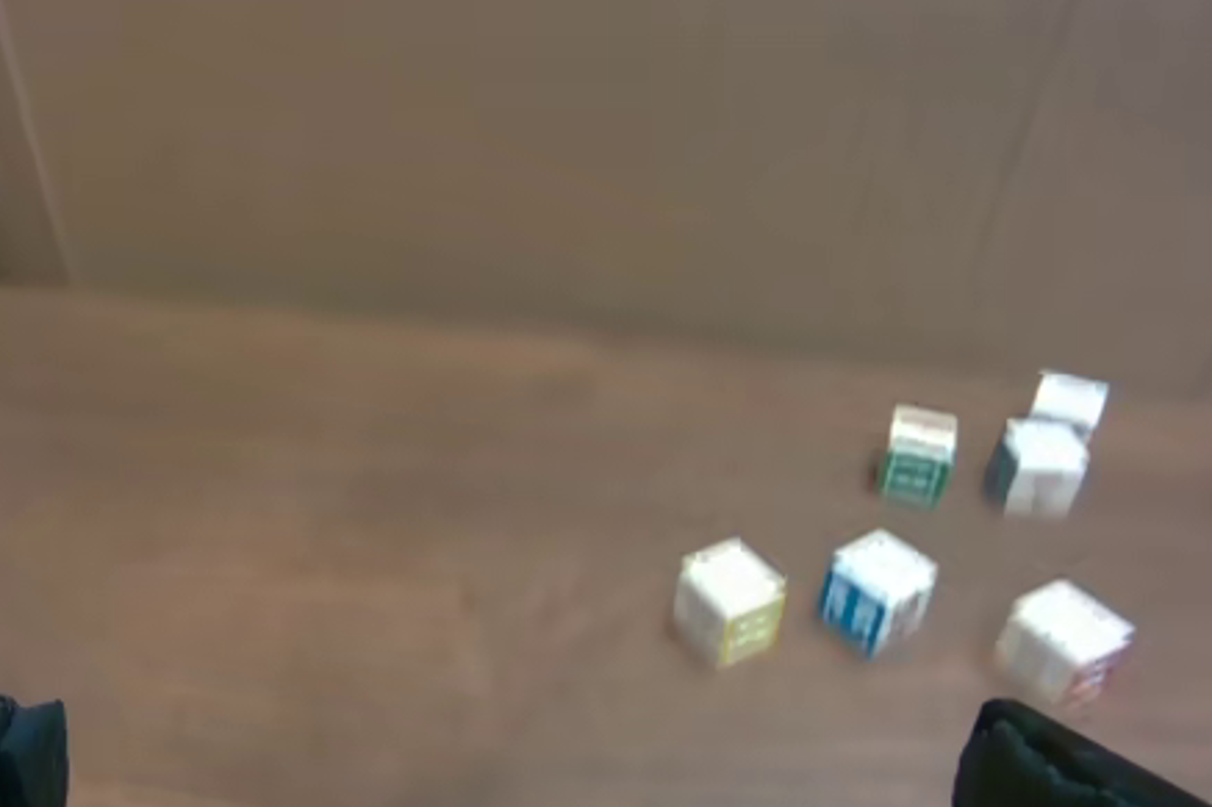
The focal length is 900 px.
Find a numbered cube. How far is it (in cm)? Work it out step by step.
Pixel: (877, 592)
Opposite edges: (847, 637), (904, 545)
Size in the image = sqrt((904 - 847)^2 + (637 - 545)^2) = 108 px
Physical size: about 4.5 cm
Distance from the camera = focal length * physical size / size in the image = 900 * 4.5 / 108 = 37.5 cm
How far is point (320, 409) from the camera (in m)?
0.534
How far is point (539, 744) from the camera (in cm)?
33.4
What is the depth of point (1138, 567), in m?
0.413
